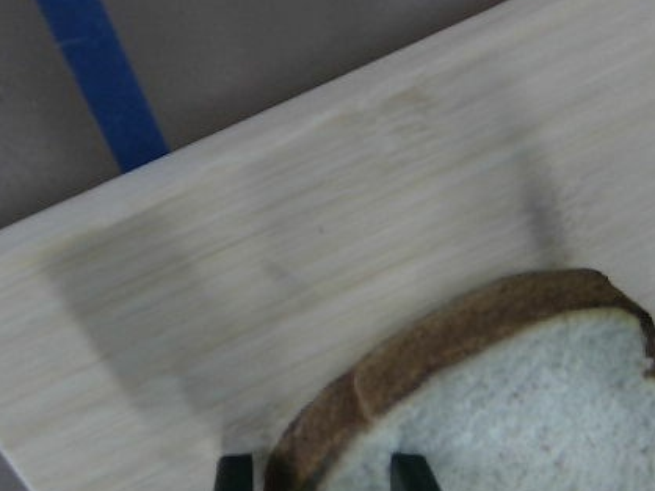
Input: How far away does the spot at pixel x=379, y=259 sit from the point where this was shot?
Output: Roughly 14.6 cm.
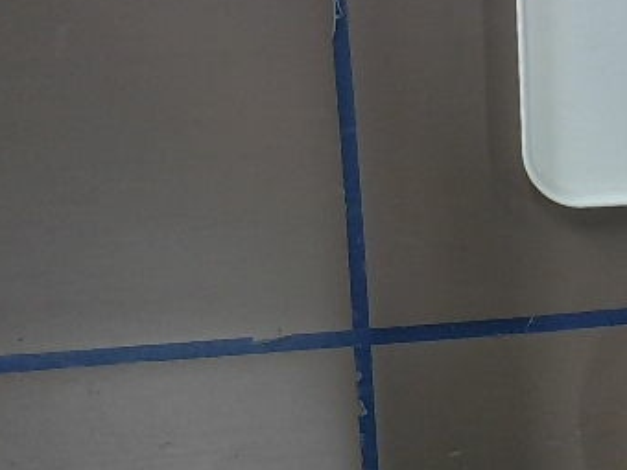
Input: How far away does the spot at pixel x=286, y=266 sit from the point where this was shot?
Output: Roughly 50.4 cm.
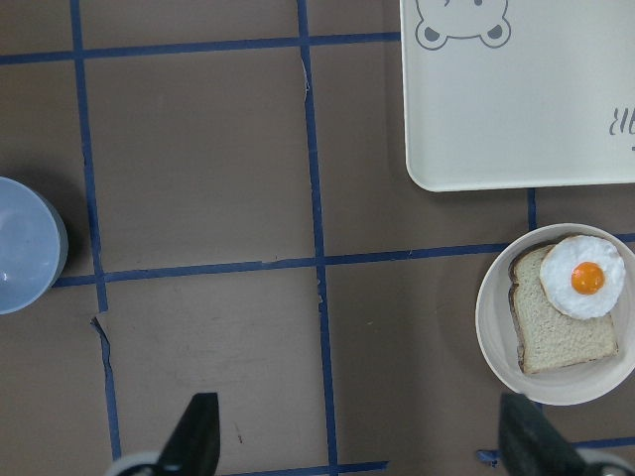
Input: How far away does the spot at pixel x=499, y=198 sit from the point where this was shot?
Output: Roughly 51.3 cm.
